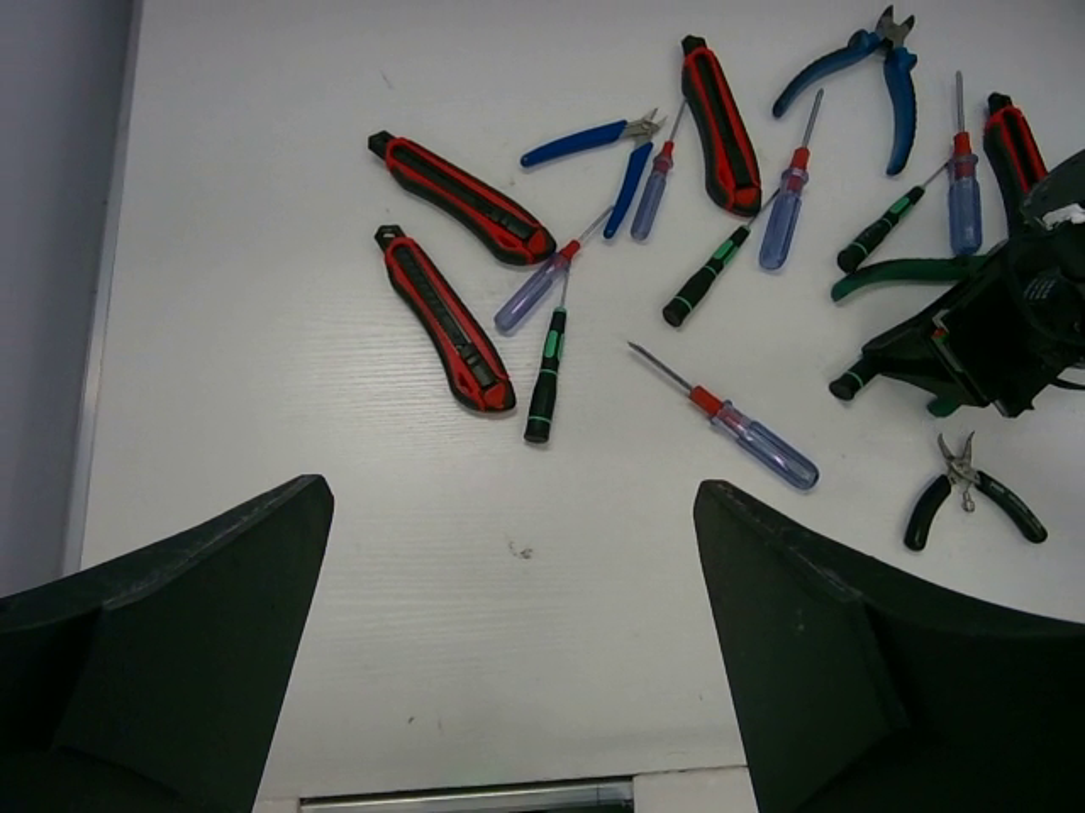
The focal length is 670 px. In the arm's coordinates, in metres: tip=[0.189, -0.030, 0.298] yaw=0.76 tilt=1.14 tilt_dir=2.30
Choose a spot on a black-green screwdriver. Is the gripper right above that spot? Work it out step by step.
Black-green screwdriver: pixel (680, 305)
Spot straight below the gripper: (499, 554)
Gap right in the image ≈ 0.123 m
Gap up in the image ≈ 0.171 m
Image right, in the arm's axes = (cos(yaw), sin(yaw)) = (cos(0.76), sin(0.76)) = (0.725, 0.689)
Image up, in the arm's axes = (-sin(yaw), cos(yaw)) = (-0.689, 0.725)
Move = gap right × image right + gap up × image up = 0.123 × (0.725, 0.689) + 0.171 × (-0.689, 0.725) = (-0.029, 0.209) m
Target = tip + move = (0.189, -0.030) + (-0.029, 0.209) = (0.160, 0.179) m
Length of the move = √((-0.029)² + 0.209²) = 0.211 m
Lined up (within 0.02 m)? 0.211 ≥ 0.02, so no
